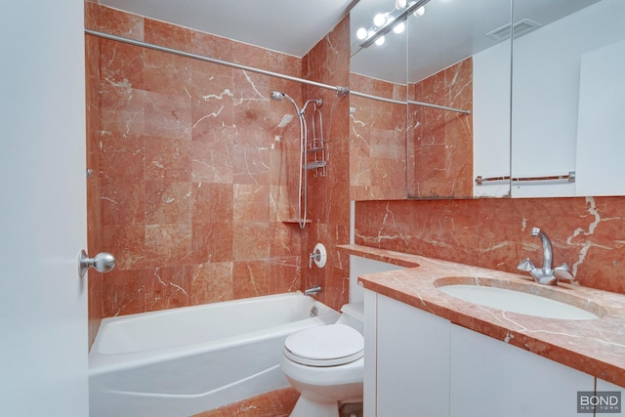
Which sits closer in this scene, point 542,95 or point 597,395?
point 597,395

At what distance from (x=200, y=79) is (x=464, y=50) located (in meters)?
1.81

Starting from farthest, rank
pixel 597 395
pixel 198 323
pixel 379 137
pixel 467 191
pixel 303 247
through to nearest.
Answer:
pixel 303 247
pixel 198 323
pixel 379 137
pixel 467 191
pixel 597 395

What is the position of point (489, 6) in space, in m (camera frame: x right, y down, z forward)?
(0.73, -0.84, 1.18)

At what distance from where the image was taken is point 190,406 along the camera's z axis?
5.06 ft

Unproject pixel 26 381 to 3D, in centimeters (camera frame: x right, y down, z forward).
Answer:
(-36, 22, 36)

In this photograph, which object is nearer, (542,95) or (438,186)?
(542,95)

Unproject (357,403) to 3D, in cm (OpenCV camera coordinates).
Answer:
(26, 112, 163)

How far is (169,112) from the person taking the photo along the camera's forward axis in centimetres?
209

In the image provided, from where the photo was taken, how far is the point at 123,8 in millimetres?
1945

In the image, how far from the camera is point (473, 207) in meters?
1.23

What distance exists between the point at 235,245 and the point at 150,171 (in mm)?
834

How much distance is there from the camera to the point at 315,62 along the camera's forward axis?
7.87 ft

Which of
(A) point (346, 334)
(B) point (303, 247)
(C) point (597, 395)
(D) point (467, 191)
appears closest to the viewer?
(C) point (597, 395)

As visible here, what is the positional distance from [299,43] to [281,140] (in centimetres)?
79

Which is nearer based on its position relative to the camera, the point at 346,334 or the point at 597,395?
the point at 597,395

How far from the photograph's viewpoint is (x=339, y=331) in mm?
1544

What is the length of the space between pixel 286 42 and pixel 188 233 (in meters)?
1.73

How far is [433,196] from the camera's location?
55.4 inches

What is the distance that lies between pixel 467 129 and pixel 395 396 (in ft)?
3.61

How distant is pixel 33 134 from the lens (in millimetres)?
406

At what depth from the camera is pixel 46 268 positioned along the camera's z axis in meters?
0.44

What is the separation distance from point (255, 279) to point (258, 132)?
1.25 m
